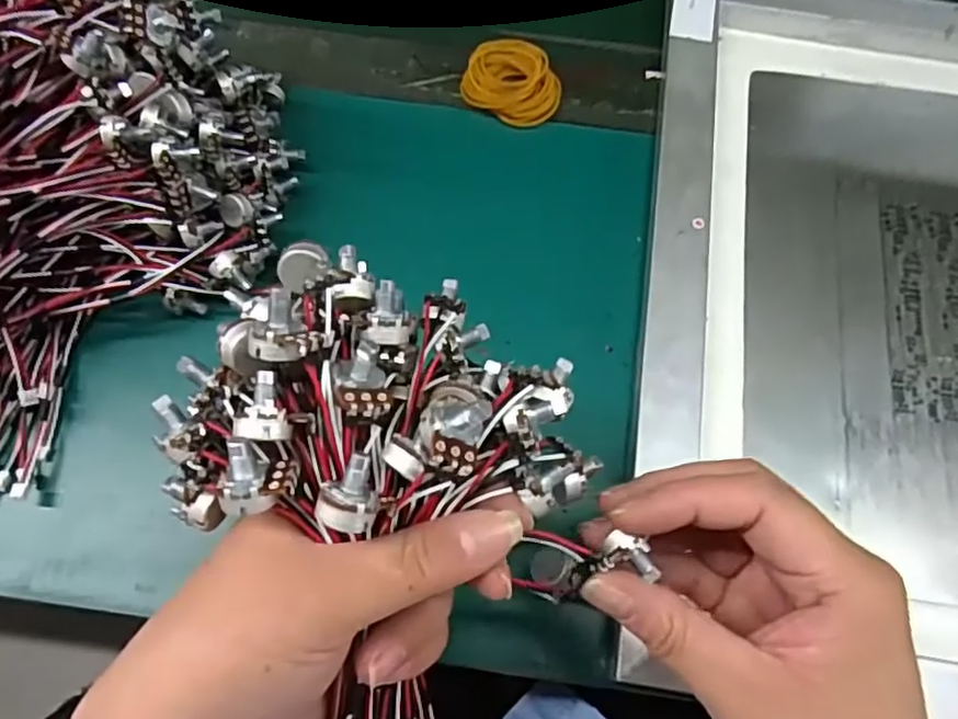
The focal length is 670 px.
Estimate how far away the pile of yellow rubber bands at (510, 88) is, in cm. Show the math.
Endpoints: (459, 85), (561, 85)
Physical span ≈ 6.2 cm
Span in the image = 561 − 459 = 102 px
Depth = focal length × physical span / span in the image = 670 × 6.2 / 102 = 40.7 cm
